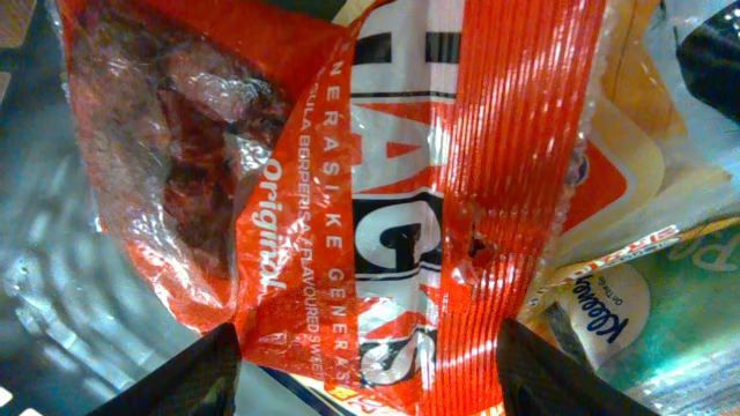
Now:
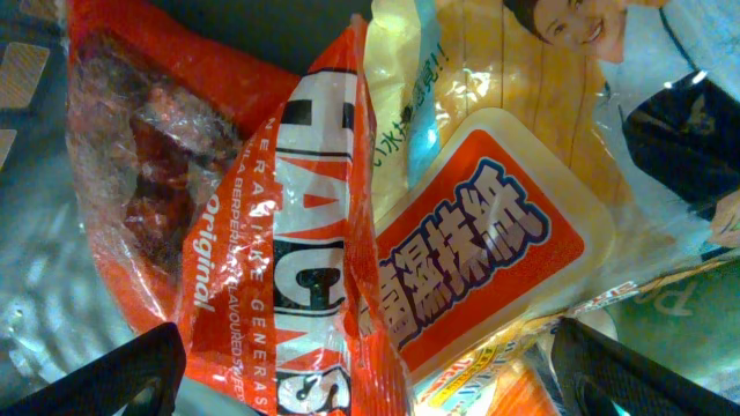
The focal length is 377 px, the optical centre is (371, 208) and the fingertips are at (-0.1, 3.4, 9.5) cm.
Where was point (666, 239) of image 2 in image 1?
[721, 175]
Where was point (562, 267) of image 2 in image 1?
[599, 209]
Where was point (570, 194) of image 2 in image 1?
[613, 131]
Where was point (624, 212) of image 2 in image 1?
[675, 144]
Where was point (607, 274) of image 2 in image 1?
[651, 215]
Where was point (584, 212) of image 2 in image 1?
[628, 149]
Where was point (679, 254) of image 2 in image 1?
[732, 194]
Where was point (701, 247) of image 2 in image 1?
out of view
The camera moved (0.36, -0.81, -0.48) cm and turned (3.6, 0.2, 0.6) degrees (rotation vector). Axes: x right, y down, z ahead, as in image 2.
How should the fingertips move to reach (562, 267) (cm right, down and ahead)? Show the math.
Match in image 1: (599, 209)
Lens distortion: small
Without the rotation = (599, 209) rotated by (-3.6, -0.2, -0.6) degrees = (598, 230)
Shift in y = 230 - 267 = -37 px
Pixels from centre = 230 - 208 = 22 px
Depth = (focal length * move down - pixels from centre * move ahead) / shift = (377 * (-0.81) - 22 * (-0.48)) / (-37) = (-305.37 - (-10.56)) / (-37) = -294.81 / (-37) = 8.0 cm
Right of the camera = (x - centre x) * depth / focal length = (562 - 371) * 8.0 / 377 = 4.1 cm
Down from the camera = (y - centre y) * depth / focal length = (267 - 208) * 8.0 / 377 = 1.3 cm
Offset = (right, down, depth) - fingertips = (4.1, 1.3, 8.0) - (-0.1, 3.4, 9.5) = (4.2, -2.1, -1.5) cm
Between the fingers? no
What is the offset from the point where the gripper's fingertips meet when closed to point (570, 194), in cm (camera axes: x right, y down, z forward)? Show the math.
Match in image 1: (613, 131)
Lens distortion: small
Without the rotation = (613, 131) rotated by (-3.6, -0.2, -0.6) degrees = (608, 153)
Shift in y = 153 - 194 = -41 px
Pixels from centre = 153 - 208 = -55 px
Depth = (focal length * move down - pixels from centre * move ahead) / shift = (377 * (-0.81) - (-55) * (-0.48)) / (-41) = (-305.37 - 26.4) / (-41) = -331.77 / (-41) = 8.1 cm
Right of the camera = (x - centre x) * depth / focal length = (570 - 371) * 8.1 / 377 = 4.3 cm
Down from the camera = (y - centre y) * depth / focal length = (194 - 208) * 8.1 / 377 = -0.3 cm
Offset = (right, down, depth) - fingertips = (4.3, -0.3, 8.1) - (-0.1, 3.4, 9.5) = (4.4, -3.7, -1.4) cm
Between the fingers? no
